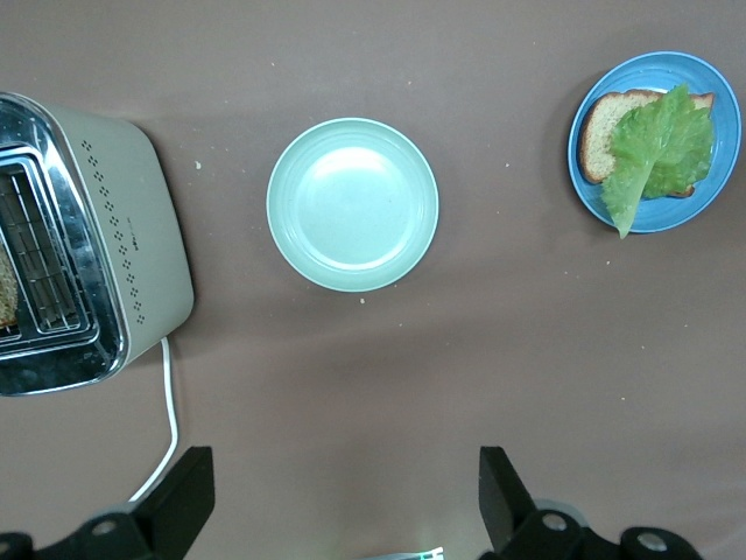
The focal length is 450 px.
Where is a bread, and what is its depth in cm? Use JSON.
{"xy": [607, 111], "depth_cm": 50.4}
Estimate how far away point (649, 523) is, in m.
0.653
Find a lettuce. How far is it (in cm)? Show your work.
Position in the image: (661, 140)
Opposite edges: (601, 193), (707, 113)
Apparent span = √((707 - 601)² + (193 - 113)²) = 133 px
True span ≈ 14.3 cm
Distance = focal length · true span / apparent span = 450 · 14.3 / 133 = 48.4 cm
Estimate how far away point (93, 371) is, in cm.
39.3
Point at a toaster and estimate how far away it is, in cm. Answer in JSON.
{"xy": [91, 244], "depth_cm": 37.0}
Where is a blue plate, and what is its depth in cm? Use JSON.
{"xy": [654, 70], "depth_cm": 50.8}
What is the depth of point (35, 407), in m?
0.594
